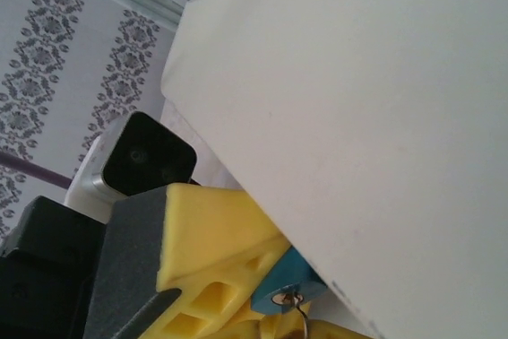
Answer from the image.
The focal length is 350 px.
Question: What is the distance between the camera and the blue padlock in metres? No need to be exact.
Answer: 0.09 metres

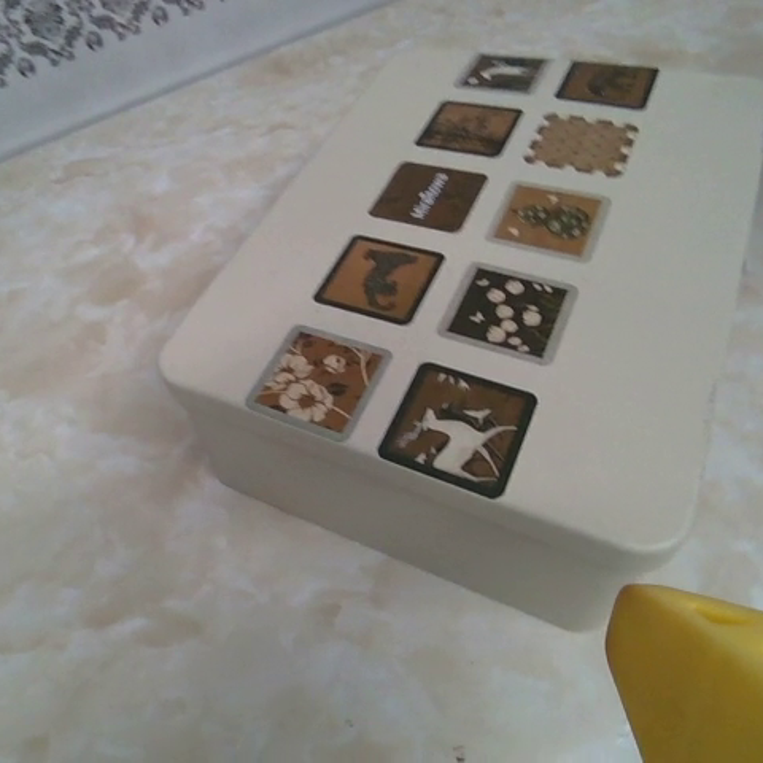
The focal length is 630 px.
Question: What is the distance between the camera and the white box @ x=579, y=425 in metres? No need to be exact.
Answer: 0.19 metres

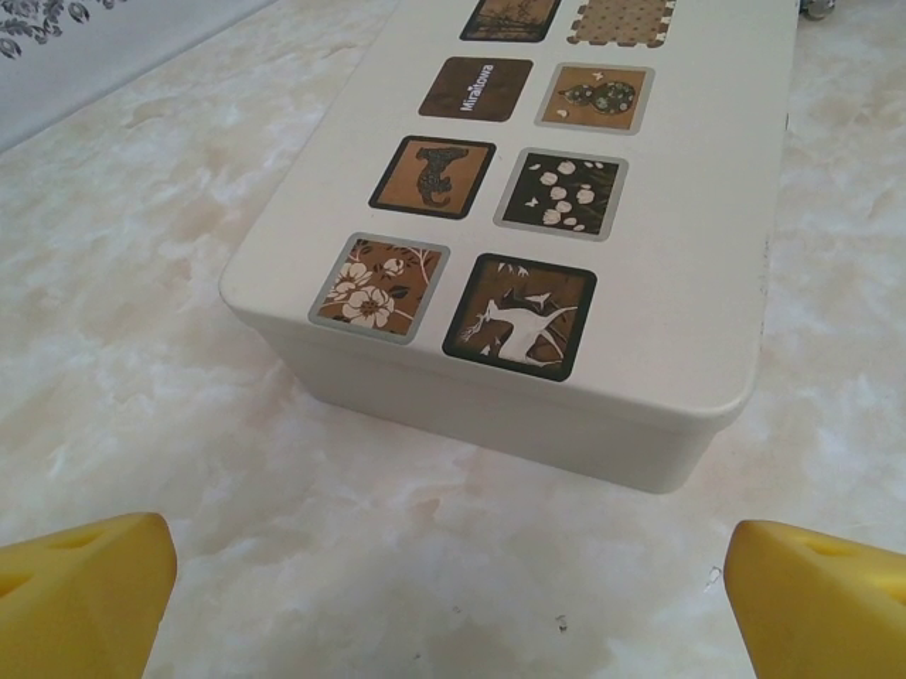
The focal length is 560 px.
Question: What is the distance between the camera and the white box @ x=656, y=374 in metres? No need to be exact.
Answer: 0.15 metres

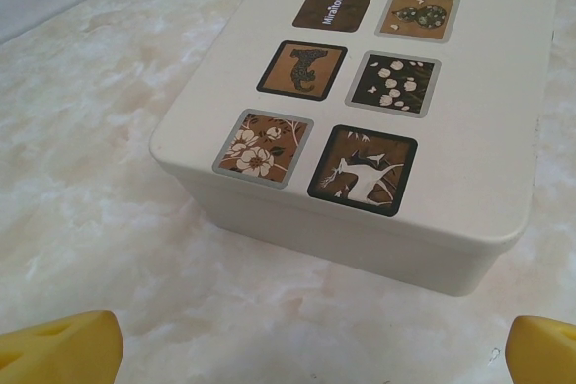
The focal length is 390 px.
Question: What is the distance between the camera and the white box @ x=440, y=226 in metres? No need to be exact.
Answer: 0.15 metres

